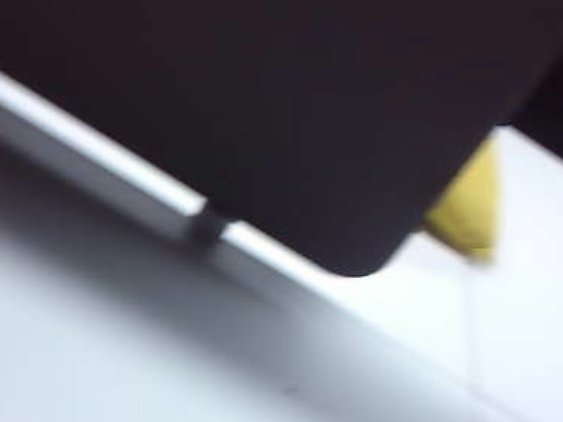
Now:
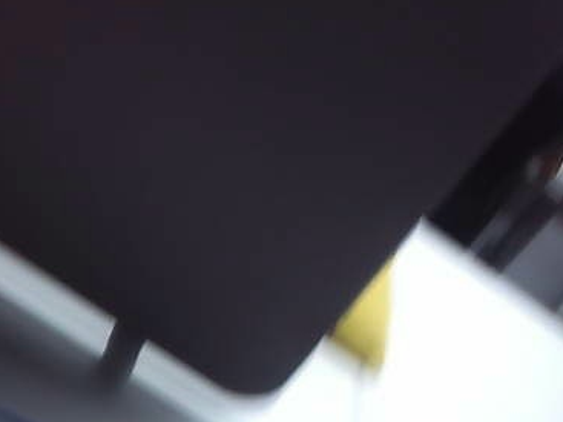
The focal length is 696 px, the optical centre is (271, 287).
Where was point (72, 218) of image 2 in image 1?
[155, 68]
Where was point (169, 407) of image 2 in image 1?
[269, 288]
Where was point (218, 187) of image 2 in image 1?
[322, 11]
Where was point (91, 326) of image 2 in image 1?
[179, 205]
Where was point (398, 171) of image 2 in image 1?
out of view
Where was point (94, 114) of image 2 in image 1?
out of view
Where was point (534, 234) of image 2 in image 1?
out of view
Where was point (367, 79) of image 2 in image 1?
out of view
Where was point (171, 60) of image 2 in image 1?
out of view
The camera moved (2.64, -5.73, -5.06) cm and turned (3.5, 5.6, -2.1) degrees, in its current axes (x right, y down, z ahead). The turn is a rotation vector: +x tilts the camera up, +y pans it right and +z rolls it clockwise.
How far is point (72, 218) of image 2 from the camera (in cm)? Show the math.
In image 1: (155, 68)
Lens distortion: small
Corrected for the turn = (155, 68) rotated by (-3.5, -5.6, 2.1) degrees = (94, 105)
Shift in y = 105 - 218 = -113 px
Pixels from centre = 105 - 287 = -182 px
Depth = (focal length * move down - pixels from centre * move ahead) / shift = (696 * (-5.73) - (-182) * (-5.06)) / (-113) = (-3988.08 - 920.92) / (-113) = -4909 / (-113) = 43.4 cm
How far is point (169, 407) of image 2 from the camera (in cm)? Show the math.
In image 1: (269, 288)
Lens distortion: small
Corrected for the turn = (269, 288) rotated by (-3.5, -5.6, 2.1) degrees = (200, 329)
Shift in y = 329 - 407 = -78 px
Pixels from centre = 329 - 287 = 42 px
Depth = (focal length * move down - pixels from centre * move ahead) / shift = (696 * (-5.73) - 42 * (-5.06)) / (-78) = (-3988.08 - (-212.52)) / (-78) = -3775.56 / (-78) = 48.4 cm
